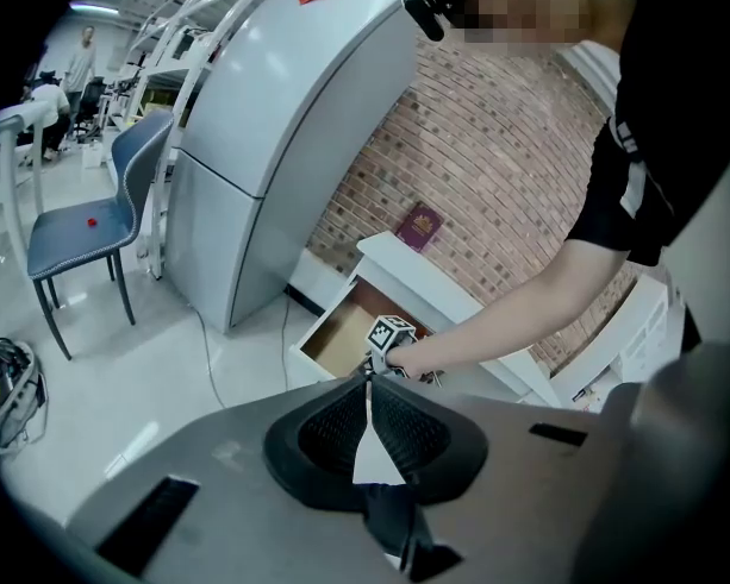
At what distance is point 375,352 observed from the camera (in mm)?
377

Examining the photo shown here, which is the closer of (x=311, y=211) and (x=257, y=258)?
(x=257, y=258)

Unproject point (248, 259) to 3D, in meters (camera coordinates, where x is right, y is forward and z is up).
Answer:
(-0.419, 0.575, 0.115)

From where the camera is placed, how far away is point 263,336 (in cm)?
85.7

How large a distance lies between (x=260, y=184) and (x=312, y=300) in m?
0.835

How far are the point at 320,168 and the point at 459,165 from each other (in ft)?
2.219

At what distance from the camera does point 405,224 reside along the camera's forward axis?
0.869 metres

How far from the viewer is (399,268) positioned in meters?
0.490

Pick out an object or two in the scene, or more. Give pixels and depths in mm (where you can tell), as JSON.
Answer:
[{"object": "blue chair", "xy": [87, 221]}, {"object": "drawer", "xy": [336, 331], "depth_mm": 538}, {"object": "red book", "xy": [423, 226], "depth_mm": 853}, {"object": "tall grey cabinet", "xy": [266, 140], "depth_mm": 339}]

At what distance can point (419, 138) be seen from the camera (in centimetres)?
72.0

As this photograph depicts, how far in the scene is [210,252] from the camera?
518 millimetres

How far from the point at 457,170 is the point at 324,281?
3.187ft

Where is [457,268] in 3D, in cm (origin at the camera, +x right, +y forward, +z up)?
(51.8, 93.8, 13.2)

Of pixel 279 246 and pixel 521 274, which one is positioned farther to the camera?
pixel 521 274

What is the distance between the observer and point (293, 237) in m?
0.800

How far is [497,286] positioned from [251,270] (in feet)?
4.121

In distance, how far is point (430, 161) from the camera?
29.79 inches

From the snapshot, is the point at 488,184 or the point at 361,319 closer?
the point at 361,319
